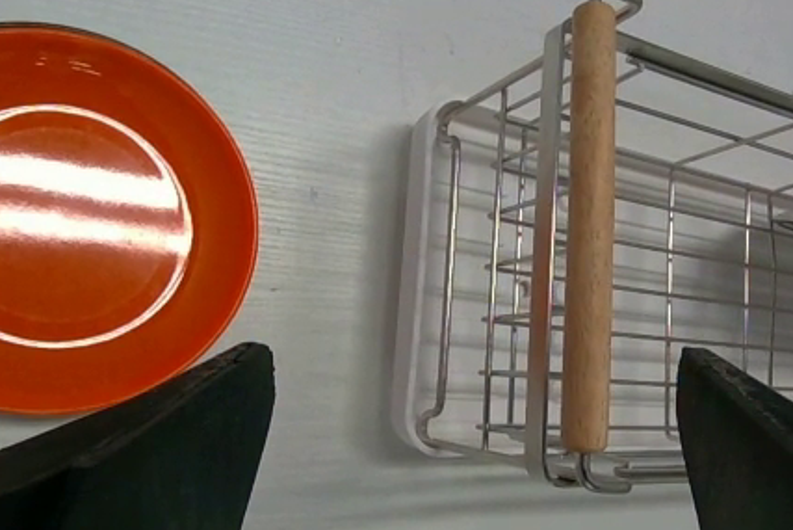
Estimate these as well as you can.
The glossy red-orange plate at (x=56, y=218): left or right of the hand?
Left.
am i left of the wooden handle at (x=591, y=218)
Yes.
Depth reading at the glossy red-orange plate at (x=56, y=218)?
About 11.8 inches.
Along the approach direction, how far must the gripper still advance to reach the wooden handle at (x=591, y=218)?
About 3.1 inches.
